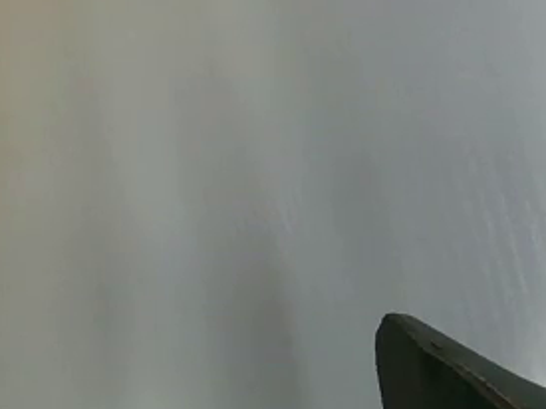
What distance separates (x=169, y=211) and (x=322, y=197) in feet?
0.160

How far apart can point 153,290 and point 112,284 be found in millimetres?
15

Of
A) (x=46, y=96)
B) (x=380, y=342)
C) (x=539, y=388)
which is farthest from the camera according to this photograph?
(x=46, y=96)

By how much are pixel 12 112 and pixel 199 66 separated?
0.225 ft

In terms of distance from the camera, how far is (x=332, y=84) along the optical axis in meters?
0.236

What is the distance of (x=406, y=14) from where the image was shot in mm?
232

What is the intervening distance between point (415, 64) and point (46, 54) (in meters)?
0.119

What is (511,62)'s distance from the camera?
0.742ft

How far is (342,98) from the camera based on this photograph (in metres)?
0.236

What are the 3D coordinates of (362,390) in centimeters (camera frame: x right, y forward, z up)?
(2.6, 23.6, -5.5)

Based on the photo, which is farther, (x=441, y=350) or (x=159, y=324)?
(x=159, y=324)

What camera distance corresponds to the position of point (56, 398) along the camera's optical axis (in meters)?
0.258

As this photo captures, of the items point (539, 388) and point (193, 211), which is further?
point (193, 211)

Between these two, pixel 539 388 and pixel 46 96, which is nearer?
pixel 539 388

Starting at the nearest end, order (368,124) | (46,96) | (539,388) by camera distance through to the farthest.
(539,388) < (368,124) < (46,96)

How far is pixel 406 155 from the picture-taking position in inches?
9.14

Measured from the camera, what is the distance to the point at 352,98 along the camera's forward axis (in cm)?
23.5

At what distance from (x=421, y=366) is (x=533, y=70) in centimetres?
12.5

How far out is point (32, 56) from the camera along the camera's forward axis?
25.7cm

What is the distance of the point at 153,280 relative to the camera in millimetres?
249

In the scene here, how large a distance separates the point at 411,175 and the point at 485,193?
0.020m

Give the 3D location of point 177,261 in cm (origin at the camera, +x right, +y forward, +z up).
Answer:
(-3.1, 24.7, -1.8)

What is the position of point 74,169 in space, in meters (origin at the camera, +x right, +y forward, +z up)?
(-0.067, 0.255, 0.012)
